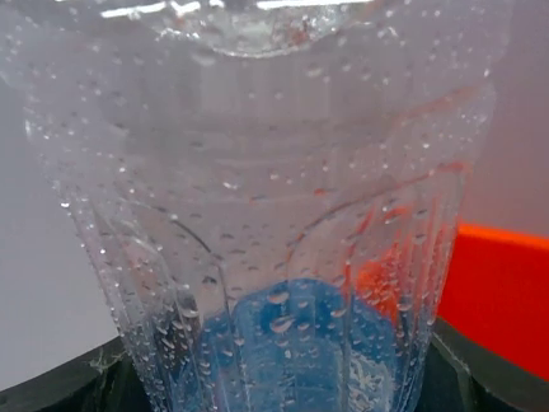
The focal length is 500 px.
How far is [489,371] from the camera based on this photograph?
3.35 inches

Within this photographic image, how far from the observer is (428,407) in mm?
103

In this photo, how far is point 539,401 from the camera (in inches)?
2.76

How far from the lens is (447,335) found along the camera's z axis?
0.347ft

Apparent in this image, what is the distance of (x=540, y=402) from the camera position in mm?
69

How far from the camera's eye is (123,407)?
0.092 metres

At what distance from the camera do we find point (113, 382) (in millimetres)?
90

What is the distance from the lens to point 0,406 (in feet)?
0.247

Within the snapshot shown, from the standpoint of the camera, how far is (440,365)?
0.095 metres
